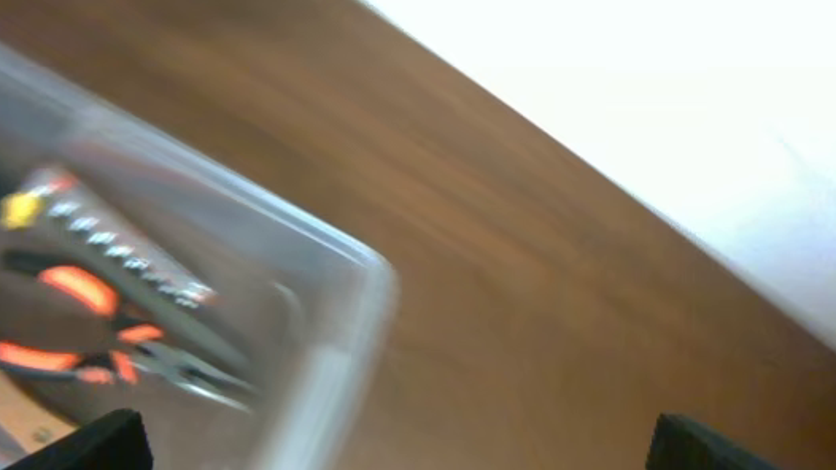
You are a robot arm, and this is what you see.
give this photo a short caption hand tools in a clear bin
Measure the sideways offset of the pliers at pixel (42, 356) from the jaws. To line the gripper up with the pliers at pixel (42, 356), it needs to move 0.20 metres to the left.
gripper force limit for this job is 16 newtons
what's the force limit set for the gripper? 16 newtons
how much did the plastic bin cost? can't tell from the photo
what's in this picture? a blurry view of a clear plastic bin holding orange-and-black handled pliers and a few other items, sitting on a brown wood-look surface with a bright white area at the upper right.
